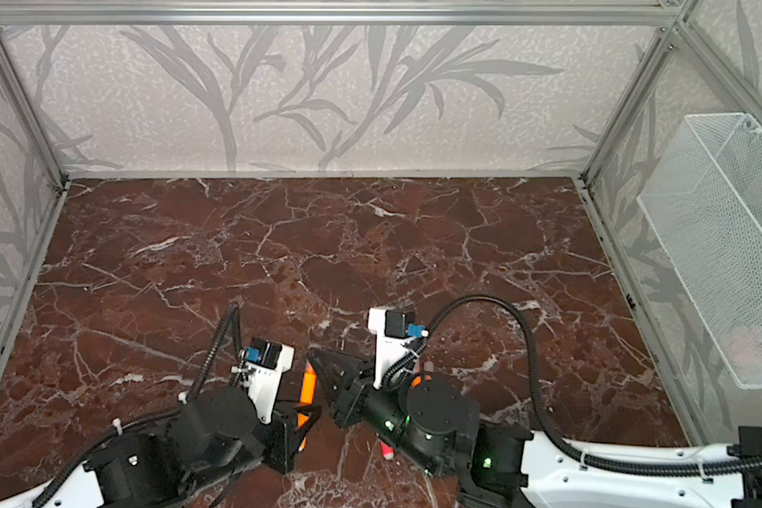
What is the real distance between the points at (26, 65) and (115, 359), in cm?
57.4
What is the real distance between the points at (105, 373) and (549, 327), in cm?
77.9
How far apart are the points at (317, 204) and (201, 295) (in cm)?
31.7
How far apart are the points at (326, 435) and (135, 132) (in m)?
0.73
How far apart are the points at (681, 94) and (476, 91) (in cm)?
35.2
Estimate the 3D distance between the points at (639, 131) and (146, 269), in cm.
101.7
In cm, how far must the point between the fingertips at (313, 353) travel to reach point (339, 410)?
9.5
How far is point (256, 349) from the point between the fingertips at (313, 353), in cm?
9.9
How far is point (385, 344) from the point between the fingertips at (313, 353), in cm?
11.2
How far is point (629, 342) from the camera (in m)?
0.98
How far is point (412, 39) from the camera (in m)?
1.04
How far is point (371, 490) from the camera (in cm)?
82.6
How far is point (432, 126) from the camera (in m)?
1.19
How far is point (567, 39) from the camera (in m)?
1.04
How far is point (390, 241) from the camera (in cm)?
113.0
